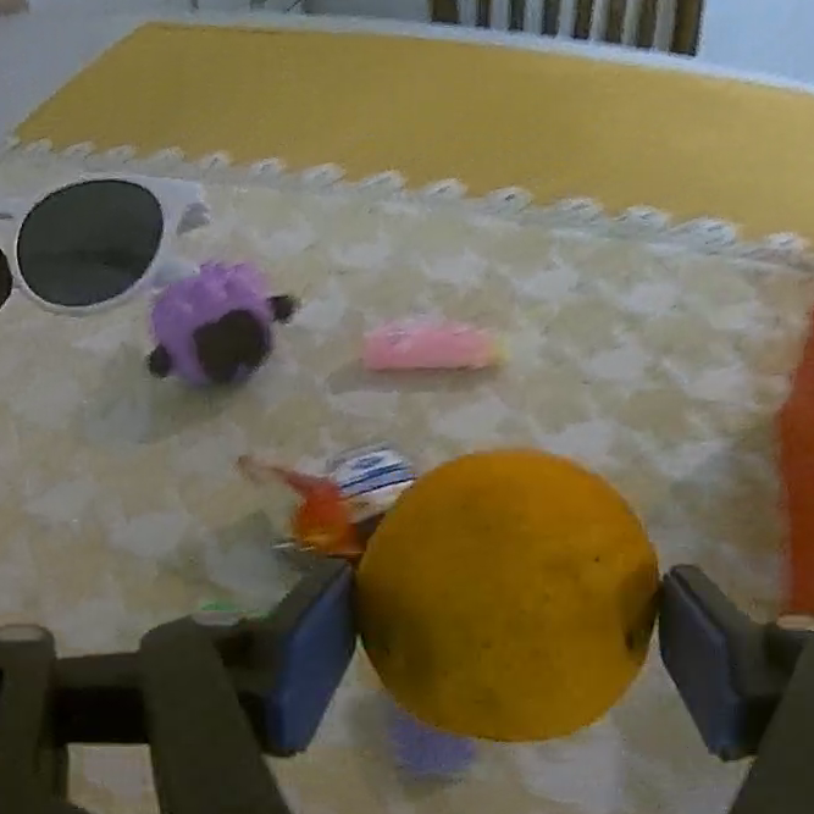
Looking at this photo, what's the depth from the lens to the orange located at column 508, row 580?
121 mm

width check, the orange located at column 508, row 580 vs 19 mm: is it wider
yes

